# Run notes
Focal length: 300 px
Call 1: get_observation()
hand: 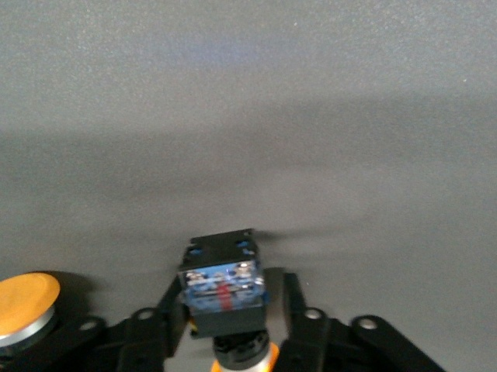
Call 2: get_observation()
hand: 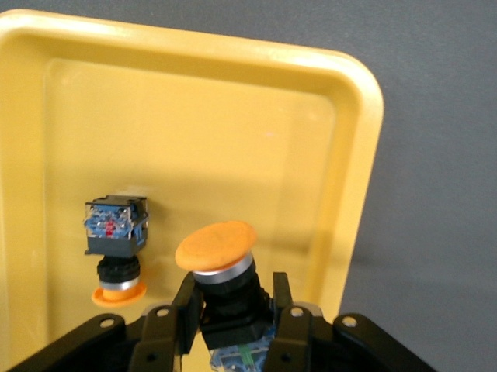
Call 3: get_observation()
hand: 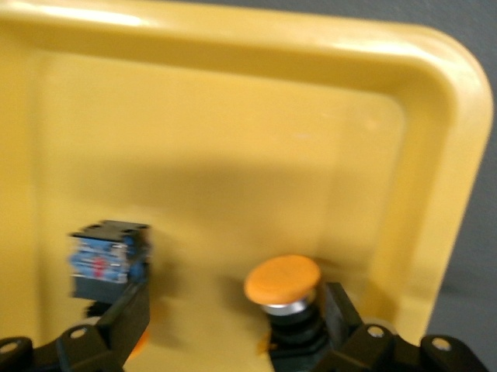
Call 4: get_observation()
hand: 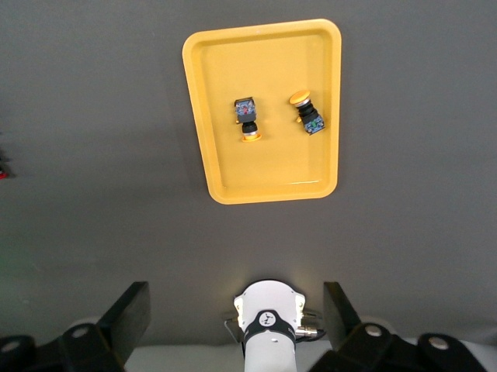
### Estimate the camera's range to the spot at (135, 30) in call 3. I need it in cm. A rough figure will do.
about 14 centimeters

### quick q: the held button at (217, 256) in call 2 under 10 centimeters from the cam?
nope

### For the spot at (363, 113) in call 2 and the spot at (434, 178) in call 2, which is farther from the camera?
the spot at (434, 178) in call 2

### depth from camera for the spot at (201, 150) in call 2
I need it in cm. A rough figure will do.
about 22 centimeters

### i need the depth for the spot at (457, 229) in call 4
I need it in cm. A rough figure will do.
about 69 centimeters

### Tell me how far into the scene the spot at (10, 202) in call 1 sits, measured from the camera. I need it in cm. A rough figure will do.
about 14 centimeters

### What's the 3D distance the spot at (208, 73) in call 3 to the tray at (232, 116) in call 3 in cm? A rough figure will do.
about 3 centimeters

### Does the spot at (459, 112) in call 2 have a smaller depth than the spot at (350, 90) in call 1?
nope

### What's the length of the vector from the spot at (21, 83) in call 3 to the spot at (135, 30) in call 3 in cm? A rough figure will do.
about 9 centimeters

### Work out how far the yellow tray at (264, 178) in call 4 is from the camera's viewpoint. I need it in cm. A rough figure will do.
about 64 centimeters

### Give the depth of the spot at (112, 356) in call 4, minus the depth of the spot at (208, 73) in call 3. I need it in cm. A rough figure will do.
-7 centimeters

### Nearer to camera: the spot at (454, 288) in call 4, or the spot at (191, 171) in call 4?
the spot at (191, 171) in call 4

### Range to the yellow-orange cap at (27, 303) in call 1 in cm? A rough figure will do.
about 14 centimeters

